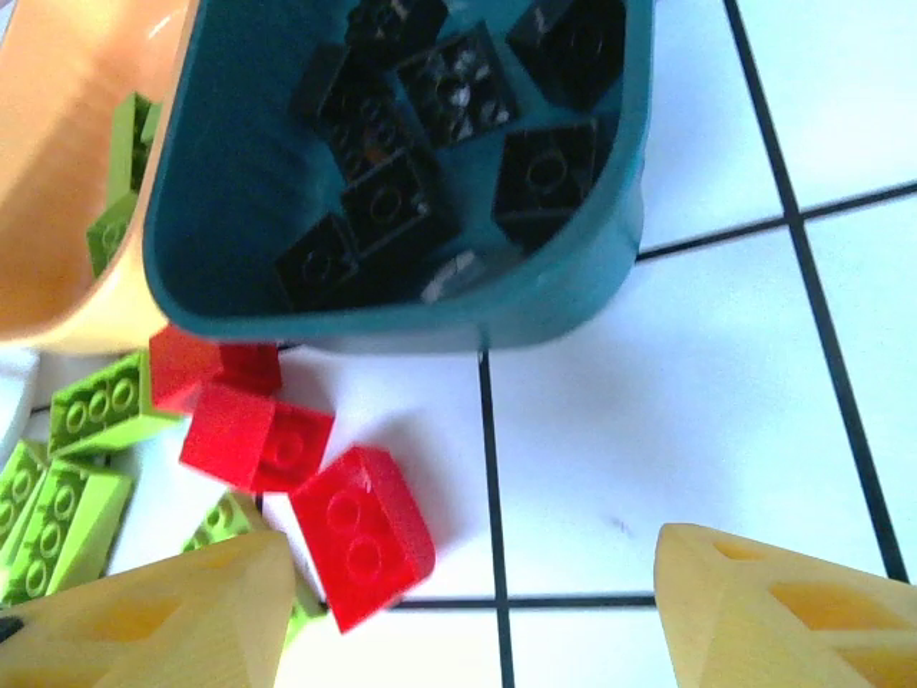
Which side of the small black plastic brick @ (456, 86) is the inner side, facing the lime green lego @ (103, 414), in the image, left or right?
Left
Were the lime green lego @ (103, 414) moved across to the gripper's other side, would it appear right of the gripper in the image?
Yes
